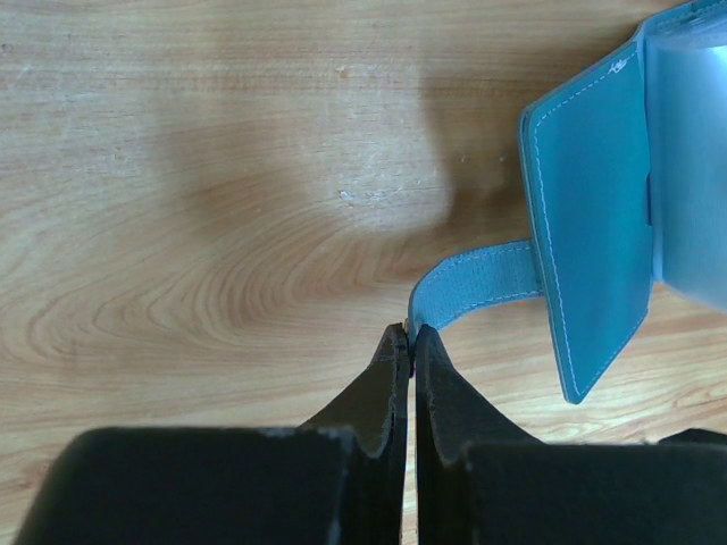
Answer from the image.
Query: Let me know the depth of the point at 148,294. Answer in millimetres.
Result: The point at 148,294 sits about 147 millimetres away.
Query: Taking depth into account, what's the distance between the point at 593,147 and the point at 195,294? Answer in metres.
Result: Approximately 0.123 metres.
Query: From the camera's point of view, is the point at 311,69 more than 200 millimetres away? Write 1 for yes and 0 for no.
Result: 0
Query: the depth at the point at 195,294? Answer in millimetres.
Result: I'd say 151 millimetres.
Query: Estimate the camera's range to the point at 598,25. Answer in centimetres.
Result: Looks like 15.0 centimetres.
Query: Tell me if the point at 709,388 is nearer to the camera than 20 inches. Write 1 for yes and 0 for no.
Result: 1
